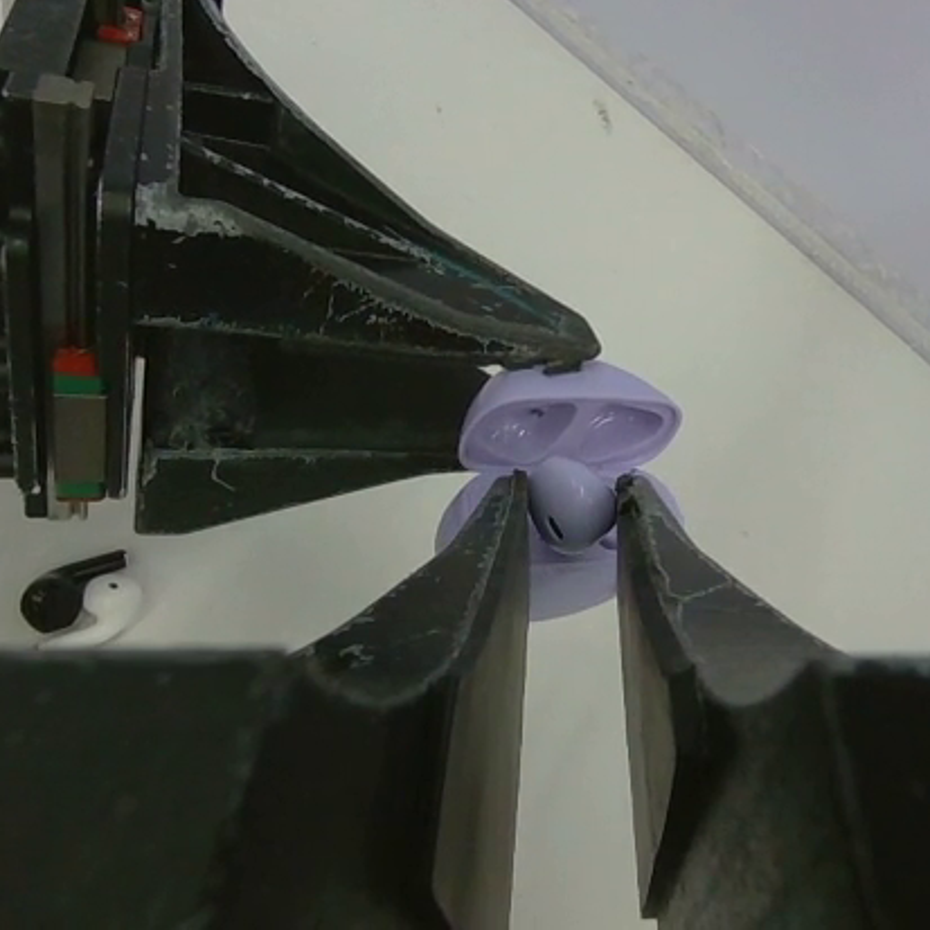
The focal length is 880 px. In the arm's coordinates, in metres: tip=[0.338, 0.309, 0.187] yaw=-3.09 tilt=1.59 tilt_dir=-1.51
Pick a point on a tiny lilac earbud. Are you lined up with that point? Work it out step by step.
Tiny lilac earbud: at (573, 503)
Where the gripper would land, going straight down: (570, 495)
Error right in the image ~ 0.001 m
Error up in the image ~ 0.000 m
Image right, in the arm's axes = (cos(yaw), sin(yaw)) = (cos(-3.09), sin(-3.09)) = (-0.999, -0.052)
Image up, in the arm's axes = (-sin(yaw), cos(yaw)) = (0.052, -0.999)
Move = error right * image right + error up * image up = 0.001 * (-0.999, -0.052) + 0.000 * (0.052, -0.999) = (-0.001, 0.000) m
Target = tip + move = (0.338, 0.309) + (-0.001, 0.000) = (0.337, 0.309) m
Length of the move = sqrt((-0.001)**2 + 0.000**2) = 0.001 m
Lined up (within 0.02 m)? 0.001 < 0.02, so yes
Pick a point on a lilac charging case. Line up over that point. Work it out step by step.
Lilac charging case: at (597, 417)
Where the gripper would land, going straight down: (570, 495)
Error right in the image ~ 0.006 m
Error up in the image ~ 0.020 m
Image right, in the arm's axes = (cos(yaw), sin(yaw)) = (cos(-3.09), sin(-3.09)) = (-0.999, -0.052)
Image up, in the arm's axes = (-sin(yaw), cos(yaw)) = (0.052, -0.999)
Move = error right * image right + error up * image up = 0.006 * (-0.999, -0.052) + 0.020 * (0.052, -0.999) = (-0.005, -0.020) m
Target = tip + move = (0.338, 0.309) + (-0.005, -0.020) = (0.333, 0.289) m
Length of the move = sqrt((-0.005)**2 + (-0.020)**2) = 0.021 m
Lined up to begin with (within 0.02 m)? 0.021 >= 0.02, so no
